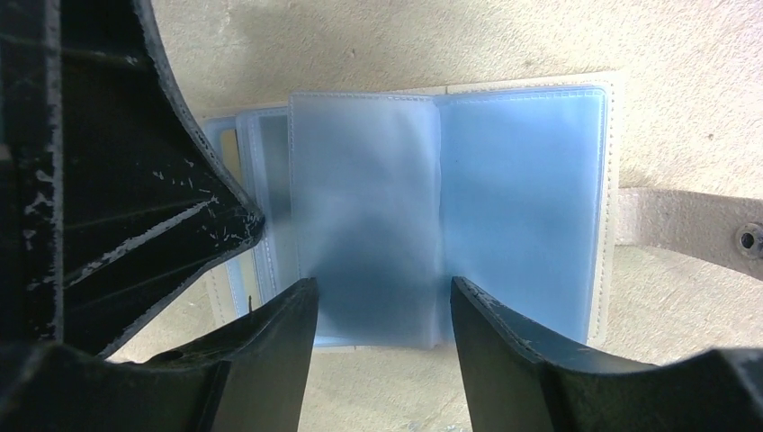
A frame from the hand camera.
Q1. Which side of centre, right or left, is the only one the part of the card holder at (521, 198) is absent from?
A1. left

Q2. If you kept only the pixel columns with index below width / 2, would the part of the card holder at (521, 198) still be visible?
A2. no

